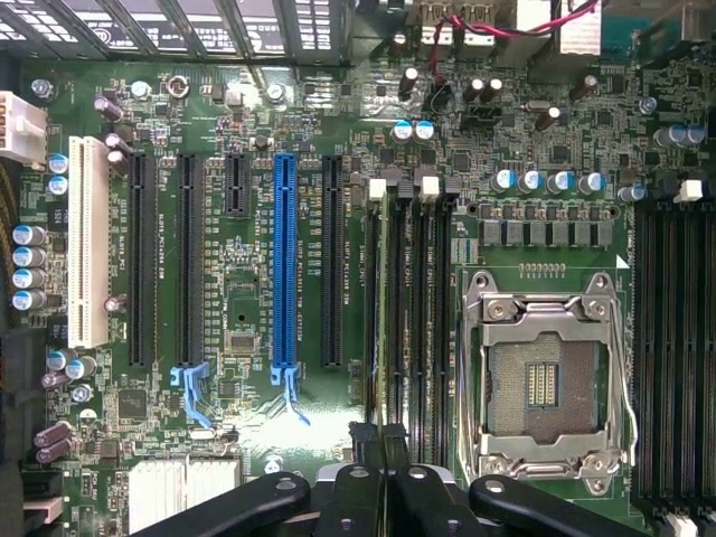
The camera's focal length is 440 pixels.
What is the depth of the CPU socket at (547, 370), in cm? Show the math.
Physical size ≈ 8.3 cm
Edges: (545, 478), (549, 293)
Size in pixels = √((549 - 545)² + (478 - 293)²) = 185 px
Distance = focal length · physical size / size in pixels = 440 · 8.3 / 185 = 19.7 cm
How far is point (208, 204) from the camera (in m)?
0.194
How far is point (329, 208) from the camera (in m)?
0.193
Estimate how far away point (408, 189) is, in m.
0.179
